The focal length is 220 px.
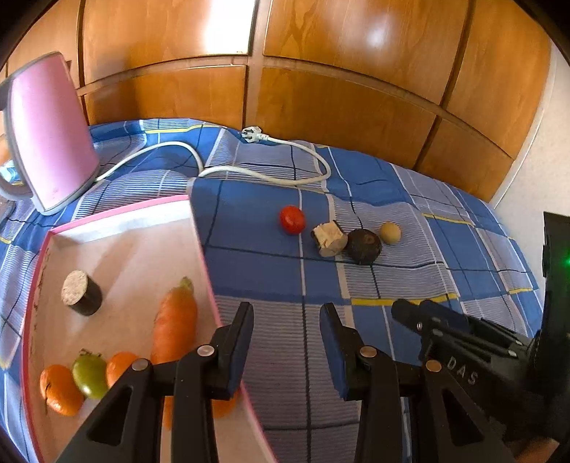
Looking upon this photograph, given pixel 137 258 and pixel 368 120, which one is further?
pixel 368 120

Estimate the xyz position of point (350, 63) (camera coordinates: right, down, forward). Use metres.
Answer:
(0.111, -0.295, 0.296)

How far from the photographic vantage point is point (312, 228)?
0.248 meters

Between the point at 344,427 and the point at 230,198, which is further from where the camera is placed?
the point at 230,198

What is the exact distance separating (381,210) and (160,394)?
0.314 m

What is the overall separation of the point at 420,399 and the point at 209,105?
452 millimetres

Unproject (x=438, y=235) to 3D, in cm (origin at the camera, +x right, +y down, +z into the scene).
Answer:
(23.5, 0.1, 28.6)

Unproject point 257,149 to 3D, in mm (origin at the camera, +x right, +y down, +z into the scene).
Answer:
(-45, -136, 351)

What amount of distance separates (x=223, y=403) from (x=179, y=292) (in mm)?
79

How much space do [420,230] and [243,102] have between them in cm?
35.4

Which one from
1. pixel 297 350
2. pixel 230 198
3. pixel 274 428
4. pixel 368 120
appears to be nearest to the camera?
pixel 274 428

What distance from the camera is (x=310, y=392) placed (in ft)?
0.419

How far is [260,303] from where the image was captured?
177mm

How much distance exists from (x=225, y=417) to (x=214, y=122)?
1.414ft

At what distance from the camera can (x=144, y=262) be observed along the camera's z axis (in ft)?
0.580

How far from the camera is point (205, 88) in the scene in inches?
12.65

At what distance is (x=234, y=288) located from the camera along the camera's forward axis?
0.182 meters

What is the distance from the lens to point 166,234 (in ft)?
0.664

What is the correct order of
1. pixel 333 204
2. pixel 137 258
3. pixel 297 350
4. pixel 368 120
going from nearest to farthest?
pixel 297 350, pixel 137 258, pixel 333 204, pixel 368 120

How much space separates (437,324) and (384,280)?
0.105 meters

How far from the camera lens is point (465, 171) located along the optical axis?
435 millimetres

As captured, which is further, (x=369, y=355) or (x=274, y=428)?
(x=274, y=428)

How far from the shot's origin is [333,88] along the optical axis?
0.334m
